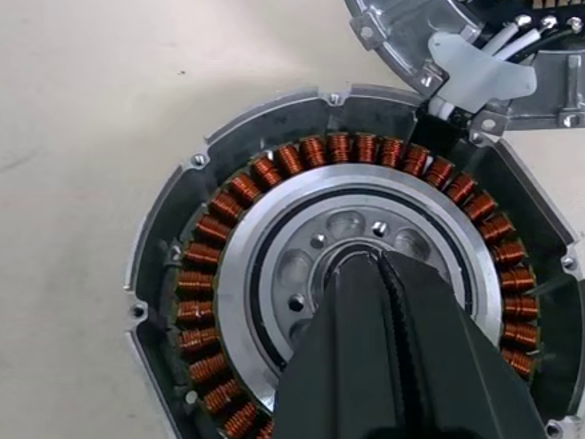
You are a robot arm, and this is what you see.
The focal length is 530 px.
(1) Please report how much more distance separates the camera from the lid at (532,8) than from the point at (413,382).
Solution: 3.8 cm
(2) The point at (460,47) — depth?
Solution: 10.5 cm
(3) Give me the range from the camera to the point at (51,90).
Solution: 14.6 cm
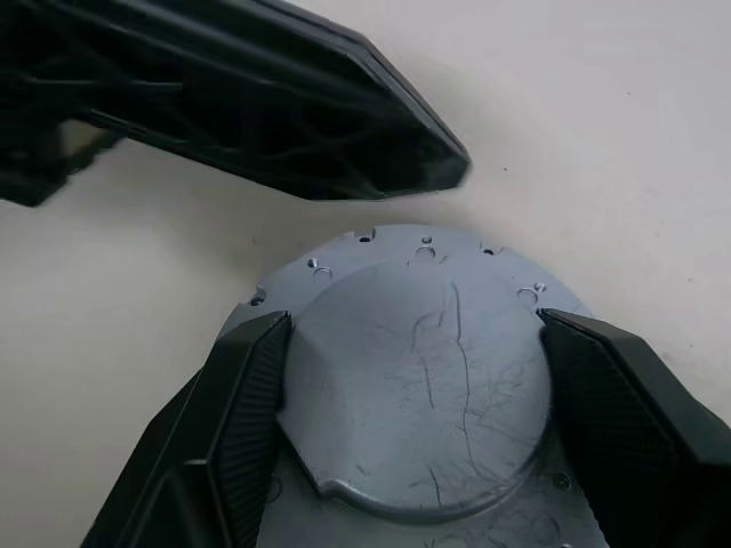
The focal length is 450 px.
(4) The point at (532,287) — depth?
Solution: 10.4 cm
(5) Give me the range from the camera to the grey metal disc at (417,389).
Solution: 8.5 cm
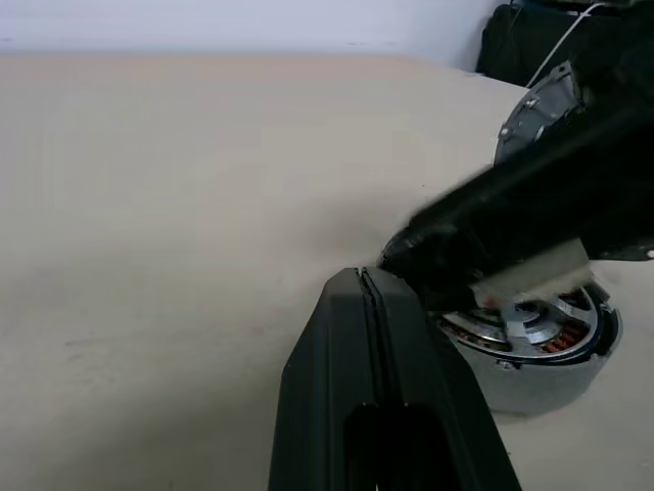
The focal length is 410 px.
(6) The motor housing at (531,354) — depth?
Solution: 12.8 cm
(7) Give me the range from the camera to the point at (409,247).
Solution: 11.2 cm
